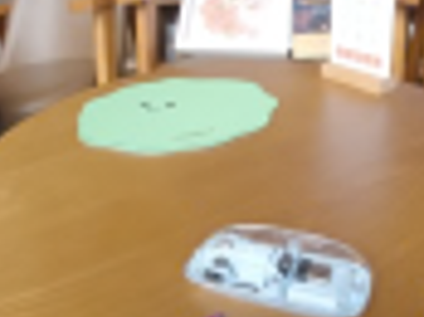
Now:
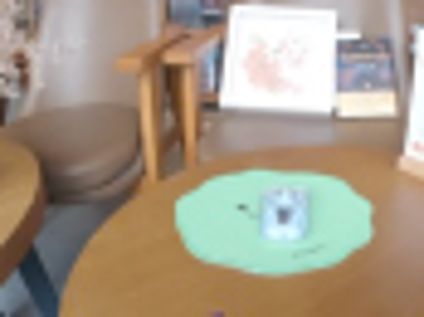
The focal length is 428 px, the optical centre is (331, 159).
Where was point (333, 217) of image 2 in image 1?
[229, 106]
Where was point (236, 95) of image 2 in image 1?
[192, 39]
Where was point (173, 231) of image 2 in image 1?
[72, 125]
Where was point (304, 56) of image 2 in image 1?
[261, 0]
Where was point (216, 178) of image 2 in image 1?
[133, 86]
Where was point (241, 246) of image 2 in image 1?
[129, 132]
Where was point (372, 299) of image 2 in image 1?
[244, 176]
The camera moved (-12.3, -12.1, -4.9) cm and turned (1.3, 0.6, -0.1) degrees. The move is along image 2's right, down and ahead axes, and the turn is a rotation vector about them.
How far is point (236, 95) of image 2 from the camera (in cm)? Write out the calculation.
Match in image 1: (192, 39)
Lens distortion: too large to triangulate
Estimated depth ≈ 109.8 cm
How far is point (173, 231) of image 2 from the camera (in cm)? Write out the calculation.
Match in image 1: (72, 125)
Lens distortion: too large to triangulate
Estimated depth ≈ 49.9 cm
